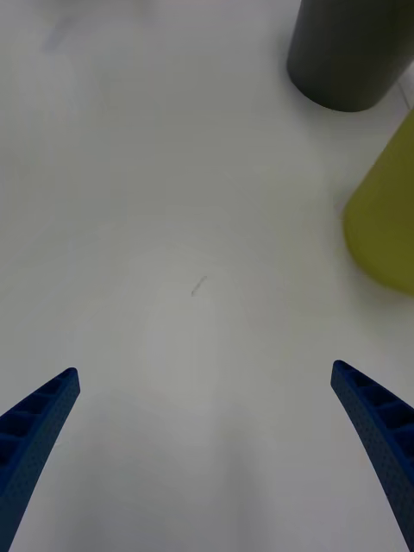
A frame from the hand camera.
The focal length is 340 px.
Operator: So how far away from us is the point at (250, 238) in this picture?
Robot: 0.383 meters
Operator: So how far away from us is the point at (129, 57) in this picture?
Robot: 0.457 meters
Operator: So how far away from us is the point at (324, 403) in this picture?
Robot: 0.330 meters
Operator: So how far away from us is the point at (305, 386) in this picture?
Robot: 0.333 meters
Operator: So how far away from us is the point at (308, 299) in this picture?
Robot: 0.367 meters
